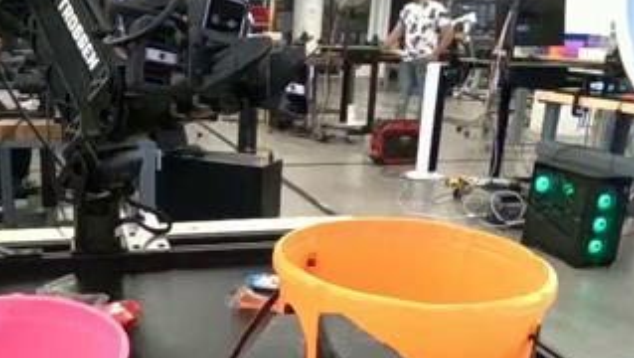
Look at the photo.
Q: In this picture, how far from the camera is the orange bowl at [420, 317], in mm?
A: 347 mm
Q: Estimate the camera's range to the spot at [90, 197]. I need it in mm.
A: 721 mm
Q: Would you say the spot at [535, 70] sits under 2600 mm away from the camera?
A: no
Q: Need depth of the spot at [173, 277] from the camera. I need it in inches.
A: 28.6 in
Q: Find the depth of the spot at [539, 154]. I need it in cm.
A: 379.8 cm
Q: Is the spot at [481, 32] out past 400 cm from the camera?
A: yes
